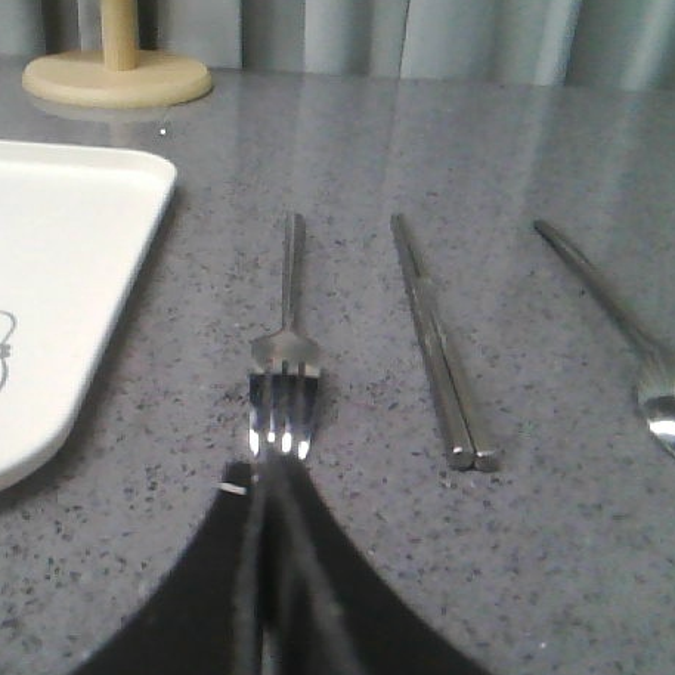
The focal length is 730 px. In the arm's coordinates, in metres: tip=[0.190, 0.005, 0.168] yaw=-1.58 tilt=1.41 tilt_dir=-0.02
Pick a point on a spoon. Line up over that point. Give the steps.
Spoon: at (643, 349)
Where the gripper would land: below the image
Gap right in the image ≈ 0.146 m
Gap up in the image ≈ 0.153 m
Image right, in the arm's axes = (cos(yaw), sin(yaw)) = (cos(-1.58), sin(-1.58)) = (-0.009, -1.000)
Image up, in the arm's axes = (-sin(yaw), cos(yaw)) = (1.000, -0.009)
Move = gap right * image right + gap up * image up = 0.146 * (-0.009, -1.000) + 0.153 * (1.000, -0.009) = (0.152, -0.147) m
New position = tip + move = (0.190, 0.005) + (0.152, -0.147) = (0.342, -0.142) m
Length of the move = sqrt(0.152^2 + (-0.147)^2) = 0.211 m
Already lined up (within 0.02 m)? 0.211 >= 0.02, so no
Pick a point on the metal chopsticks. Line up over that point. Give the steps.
Metal chopsticks: at (437, 343)
Where the gripper would land: below the image
Gap right in the image ≈ 0.066 m
Gap up in the image ≈ 0.148 m
Image right, in the arm's axes = (cos(yaw), sin(yaw)) = (cos(-1.58), sin(-1.58)) = (-0.009, -1.000)
Image up, in the arm's axes = (-sin(yaw), cos(yaw)) = (1.000, -0.009)
Move = gap right * image right + gap up * image up = 0.066 * (-0.009, -1.000) + 0.148 * (1.000, -0.009) = (0.147, -0.067) m
New position = tip + move = (0.190, 0.005) + (0.147, -0.067) = (0.337, -0.062) m
Length of the move = sqrt(0.147^2 + (-0.067)^2) = 0.162 m
Already lined up (within 0.02 m)? 0.162 >= 0.02, so no
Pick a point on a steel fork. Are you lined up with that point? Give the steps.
Steel fork: at (284, 327)
Where the gripper would land: below the image
Gap right in the image ≈ 0.008 m
Gap up in the image ≈ 0.157 m
Image right, in the arm's axes = (cos(yaw), sin(yaw)) = (cos(-1.58), sin(-1.58)) = (-0.009, -1.000)
Image up, in the arm's axes = (-sin(yaw), cos(yaw)) = (1.000, -0.009)
Move = gap right * image right + gap up * image up = 0.008 * (-0.009, -1.000) + 0.157 * (1.000, -0.009) = (0.157, -0.009) m
New position = tip + move = (0.190, 0.005) + (0.157, -0.009) = (0.347, -0.004) m
Length of the move = sqrt(0.157^2 + (-0.009)^2) = 0.157 m
Lined up (within 0.02 m)? 0.157 >= 0.02, so no
